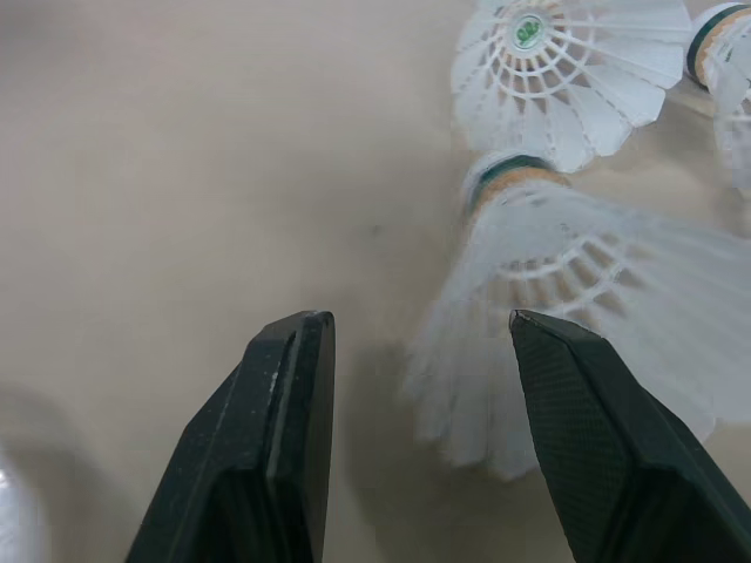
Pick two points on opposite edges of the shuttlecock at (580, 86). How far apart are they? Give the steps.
True size ≈ 7.1 cm
Edge pixels: (452, 86), (671, 86)
Apparent size = 671 − 452 = 219 px
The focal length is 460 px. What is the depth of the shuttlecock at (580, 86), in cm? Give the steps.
Depth = focal length × true size ÷ apparent size = 460 × 7.1 ÷ 219 = 14.9 cm
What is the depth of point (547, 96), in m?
0.15
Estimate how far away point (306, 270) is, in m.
0.13
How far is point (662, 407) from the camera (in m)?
0.07
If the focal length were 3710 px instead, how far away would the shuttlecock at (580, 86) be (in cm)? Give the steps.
Depth = focal length × true size ÷ apparent size = 3710 × 7.1 ÷ 219 = 120.3 cm
